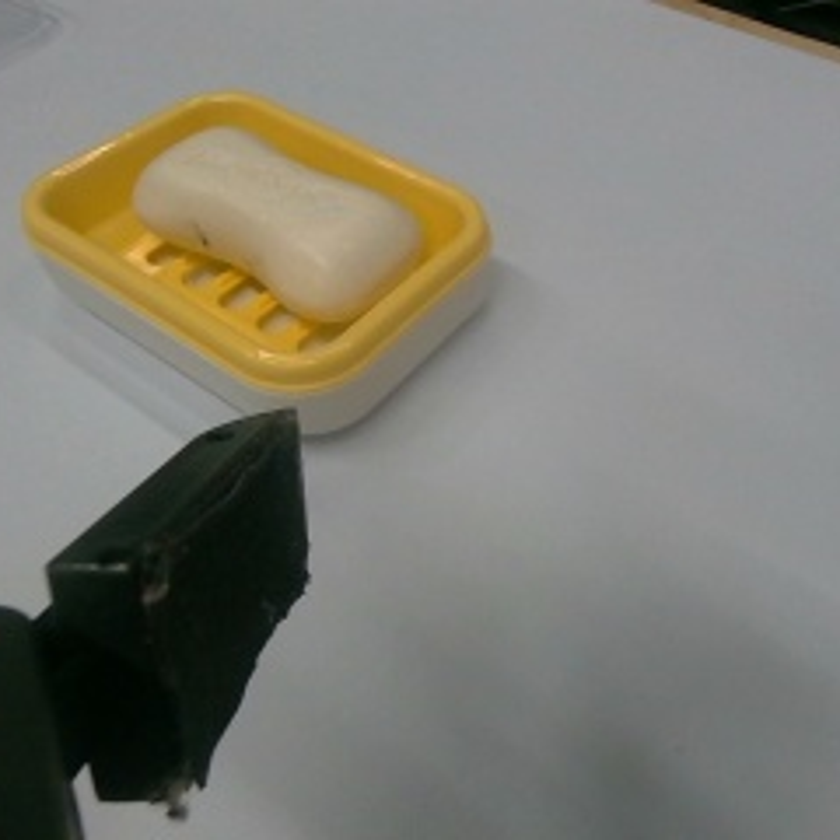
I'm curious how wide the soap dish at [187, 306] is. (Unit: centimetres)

13.5 centimetres

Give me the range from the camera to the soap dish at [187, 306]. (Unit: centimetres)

20.7 centimetres

